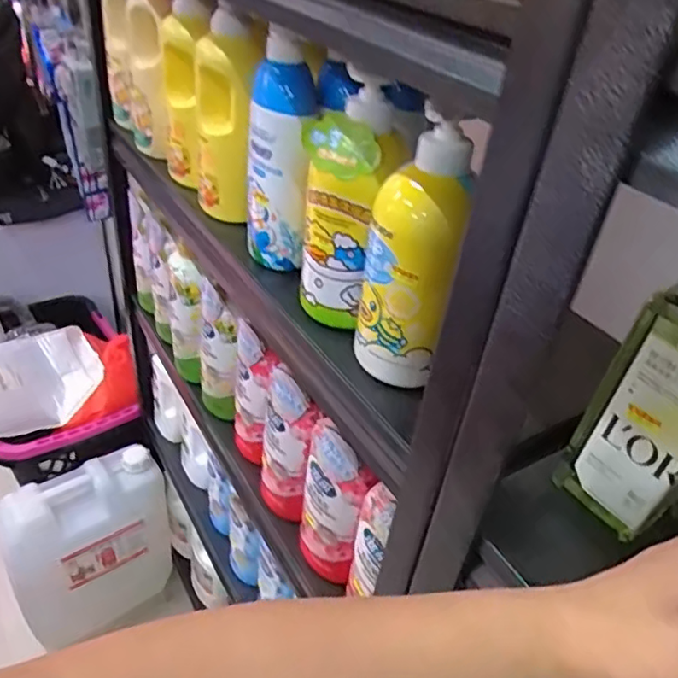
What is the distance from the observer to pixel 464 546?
419 millimetres

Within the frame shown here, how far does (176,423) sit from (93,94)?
69.6 centimetres

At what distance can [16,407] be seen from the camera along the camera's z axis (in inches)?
56.90

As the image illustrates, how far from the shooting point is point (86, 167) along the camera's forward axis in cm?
134.0

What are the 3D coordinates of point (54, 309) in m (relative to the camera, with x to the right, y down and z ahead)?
(-0.901, -0.093, 1.908)

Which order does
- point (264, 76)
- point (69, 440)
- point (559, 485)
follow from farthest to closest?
point (69, 440), point (264, 76), point (559, 485)

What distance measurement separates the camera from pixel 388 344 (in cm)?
49.1

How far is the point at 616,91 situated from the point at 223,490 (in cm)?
99.9

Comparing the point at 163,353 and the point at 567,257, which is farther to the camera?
the point at 163,353

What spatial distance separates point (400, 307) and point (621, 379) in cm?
16.6

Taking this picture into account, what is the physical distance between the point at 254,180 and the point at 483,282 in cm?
35.7

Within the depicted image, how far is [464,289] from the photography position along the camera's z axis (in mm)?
355

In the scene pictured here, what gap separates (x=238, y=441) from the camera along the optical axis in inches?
35.71

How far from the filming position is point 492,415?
1.191 ft

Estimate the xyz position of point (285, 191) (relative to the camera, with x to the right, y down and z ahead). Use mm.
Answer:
(-54, -148, 607)

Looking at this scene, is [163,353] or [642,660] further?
[163,353]

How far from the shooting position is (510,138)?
0.991ft

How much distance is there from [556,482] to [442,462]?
10.6 cm

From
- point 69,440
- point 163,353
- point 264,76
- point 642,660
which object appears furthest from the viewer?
point 69,440

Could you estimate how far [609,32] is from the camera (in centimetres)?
24.6

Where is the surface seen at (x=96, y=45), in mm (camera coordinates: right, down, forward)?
(-429, -518, 1064)

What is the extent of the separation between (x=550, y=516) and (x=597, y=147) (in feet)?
1.007

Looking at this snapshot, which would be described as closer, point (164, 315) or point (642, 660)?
point (642, 660)
